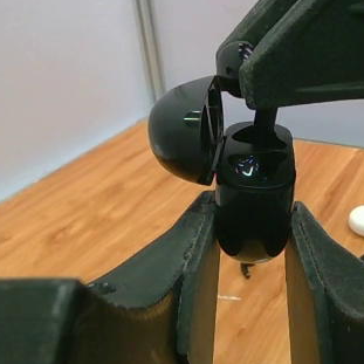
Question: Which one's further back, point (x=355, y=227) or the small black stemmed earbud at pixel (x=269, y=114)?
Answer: point (x=355, y=227)

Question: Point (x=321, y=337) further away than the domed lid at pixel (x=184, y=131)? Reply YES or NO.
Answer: NO

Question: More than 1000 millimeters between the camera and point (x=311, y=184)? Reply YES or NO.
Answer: NO

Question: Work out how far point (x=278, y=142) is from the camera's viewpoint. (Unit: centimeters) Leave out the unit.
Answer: 12.2

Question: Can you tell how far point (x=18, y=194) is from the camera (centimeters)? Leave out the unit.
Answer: 74.4

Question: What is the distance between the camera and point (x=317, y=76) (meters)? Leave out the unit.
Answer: 0.115

